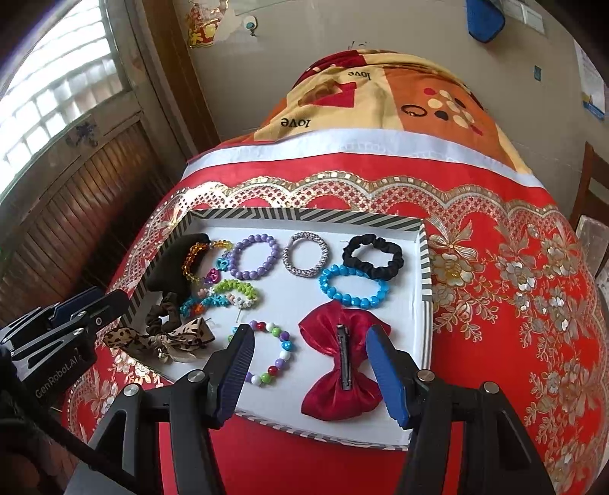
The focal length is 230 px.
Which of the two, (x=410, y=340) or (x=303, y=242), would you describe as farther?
(x=303, y=242)

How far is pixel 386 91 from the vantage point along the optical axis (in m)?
0.361

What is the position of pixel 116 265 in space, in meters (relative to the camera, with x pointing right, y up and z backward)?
(-0.464, 0.011, -0.435)

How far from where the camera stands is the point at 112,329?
0.182 meters

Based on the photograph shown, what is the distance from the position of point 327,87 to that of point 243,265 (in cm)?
42.2

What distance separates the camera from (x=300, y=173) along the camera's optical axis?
32.7cm

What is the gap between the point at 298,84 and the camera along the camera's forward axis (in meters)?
0.438

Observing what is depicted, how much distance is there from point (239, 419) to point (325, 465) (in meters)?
0.086

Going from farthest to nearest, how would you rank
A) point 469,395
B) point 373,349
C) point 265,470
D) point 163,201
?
point 163,201
point 265,470
point 373,349
point 469,395

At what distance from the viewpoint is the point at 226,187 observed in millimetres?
357

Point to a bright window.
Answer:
(50, 88)

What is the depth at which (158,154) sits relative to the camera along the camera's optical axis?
506 millimetres

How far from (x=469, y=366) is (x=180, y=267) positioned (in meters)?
0.332

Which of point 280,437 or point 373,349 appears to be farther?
point 280,437

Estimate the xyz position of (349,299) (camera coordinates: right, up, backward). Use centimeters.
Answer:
(4.1, -2.8, -22.4)

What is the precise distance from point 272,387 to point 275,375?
12 mm

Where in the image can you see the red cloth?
[513, 304]

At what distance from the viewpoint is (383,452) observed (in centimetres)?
14.0

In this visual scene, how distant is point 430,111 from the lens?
1.037ft
